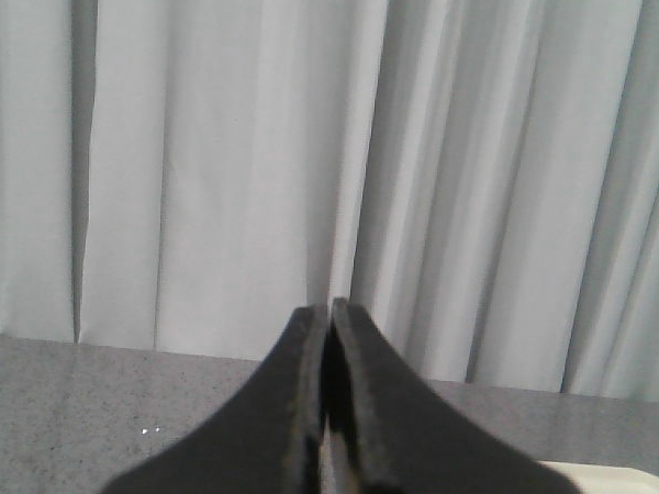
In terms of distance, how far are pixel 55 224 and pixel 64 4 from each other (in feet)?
0.80

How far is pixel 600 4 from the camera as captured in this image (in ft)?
2.20

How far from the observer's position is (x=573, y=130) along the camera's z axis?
0.70 m

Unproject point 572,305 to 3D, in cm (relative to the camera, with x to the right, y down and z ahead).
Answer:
(32.6, 7.8, 73.3)

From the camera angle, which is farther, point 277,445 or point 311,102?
point 311,102

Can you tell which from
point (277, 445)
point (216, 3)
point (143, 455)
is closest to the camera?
point (277, 445)

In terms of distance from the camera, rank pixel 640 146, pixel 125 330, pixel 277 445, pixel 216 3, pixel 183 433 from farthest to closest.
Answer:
pixel 640 146 → pixel 125 330 → pixel 216 3 → pixel 183 433 → pixel 277 445

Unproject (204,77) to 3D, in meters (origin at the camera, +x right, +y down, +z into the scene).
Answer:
(-0.148, -0.201, 0.630)

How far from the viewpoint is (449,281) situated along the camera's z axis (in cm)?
72.0

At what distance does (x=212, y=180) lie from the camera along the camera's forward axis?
653 mm

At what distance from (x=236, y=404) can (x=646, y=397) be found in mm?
899

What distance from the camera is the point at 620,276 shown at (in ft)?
2.41

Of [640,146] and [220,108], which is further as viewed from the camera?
[640,146]

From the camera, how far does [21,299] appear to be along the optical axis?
2.093 ft

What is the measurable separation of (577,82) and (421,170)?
23.1 centimetres

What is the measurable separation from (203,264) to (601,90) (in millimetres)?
546

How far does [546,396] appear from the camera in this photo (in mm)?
716

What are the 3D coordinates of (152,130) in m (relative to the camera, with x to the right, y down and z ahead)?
(-0.204, -0.135, 0.616)

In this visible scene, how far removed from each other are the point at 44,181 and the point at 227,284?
239mm

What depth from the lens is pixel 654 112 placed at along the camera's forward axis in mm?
698

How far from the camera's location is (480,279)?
72.5cm

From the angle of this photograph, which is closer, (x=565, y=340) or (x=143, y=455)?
(x=143, y=455)

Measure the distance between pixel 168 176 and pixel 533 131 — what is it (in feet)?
1.55
